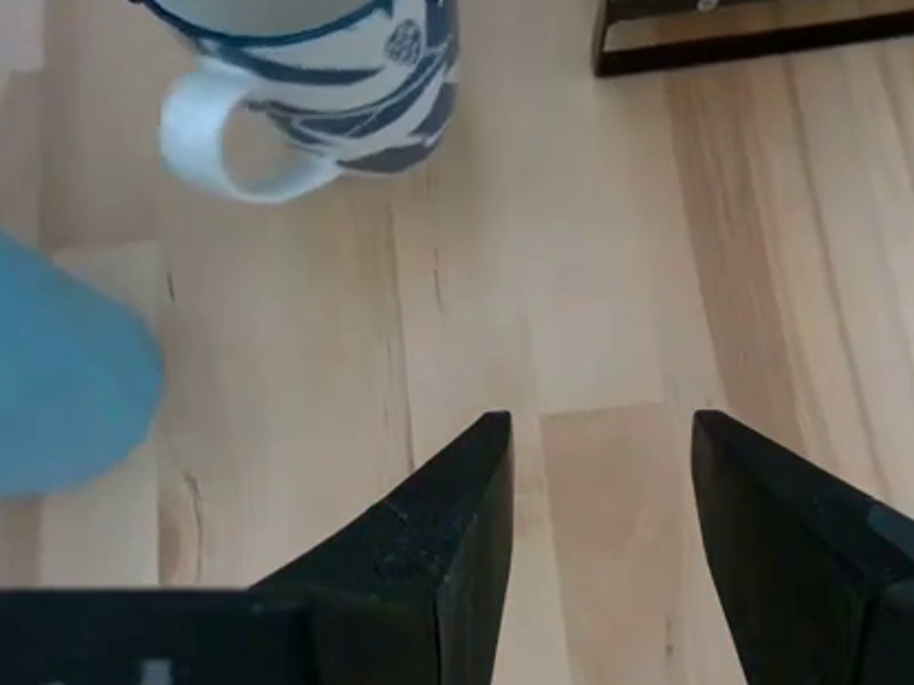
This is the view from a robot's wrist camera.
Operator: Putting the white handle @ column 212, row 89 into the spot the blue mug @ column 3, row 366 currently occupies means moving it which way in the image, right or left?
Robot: left
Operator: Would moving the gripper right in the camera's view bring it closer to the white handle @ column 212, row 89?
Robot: no
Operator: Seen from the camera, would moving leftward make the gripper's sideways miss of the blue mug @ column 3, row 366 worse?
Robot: no
